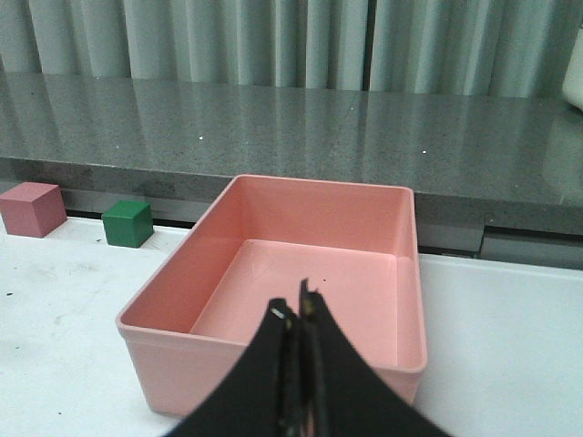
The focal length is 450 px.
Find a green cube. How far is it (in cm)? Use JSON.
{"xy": [128, 223], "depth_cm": 62.4}
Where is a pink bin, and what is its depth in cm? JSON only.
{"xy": [271, 232], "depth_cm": 63.9}
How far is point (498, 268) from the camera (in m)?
0.60
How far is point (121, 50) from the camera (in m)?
1.31
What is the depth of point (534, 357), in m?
0.46
